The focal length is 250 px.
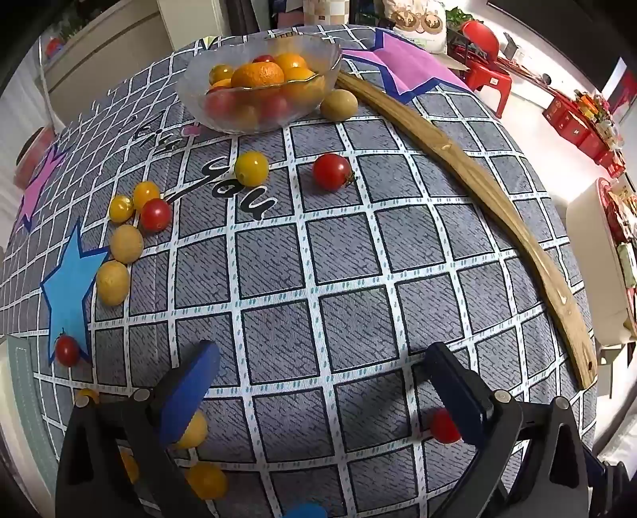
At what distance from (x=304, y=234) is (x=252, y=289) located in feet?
0.130

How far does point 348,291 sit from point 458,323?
6.3cm

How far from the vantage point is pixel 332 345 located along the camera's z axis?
0.112 meters

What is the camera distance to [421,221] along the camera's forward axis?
132mm

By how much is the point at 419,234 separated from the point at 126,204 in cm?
19.3

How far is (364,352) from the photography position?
111 millimetres

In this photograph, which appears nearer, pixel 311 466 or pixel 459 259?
pixel 311 466

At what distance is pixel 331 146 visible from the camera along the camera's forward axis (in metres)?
0.151

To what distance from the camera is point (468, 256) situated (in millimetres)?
126

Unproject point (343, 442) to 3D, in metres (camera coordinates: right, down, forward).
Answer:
(0.011, 0.081, 0.097)

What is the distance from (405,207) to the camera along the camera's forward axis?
0.134 m

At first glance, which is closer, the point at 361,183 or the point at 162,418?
the point at 162,418

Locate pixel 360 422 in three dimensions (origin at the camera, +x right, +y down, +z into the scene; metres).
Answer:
(0.019, 0.071, 0.100)

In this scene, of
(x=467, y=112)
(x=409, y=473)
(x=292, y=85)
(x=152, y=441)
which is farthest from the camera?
(x=467, y=112)

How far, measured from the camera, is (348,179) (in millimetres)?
130

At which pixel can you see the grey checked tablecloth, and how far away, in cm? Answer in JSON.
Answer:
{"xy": [319, 279], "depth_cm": 12.2}

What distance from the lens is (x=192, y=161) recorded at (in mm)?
149

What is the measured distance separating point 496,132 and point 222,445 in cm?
31.1
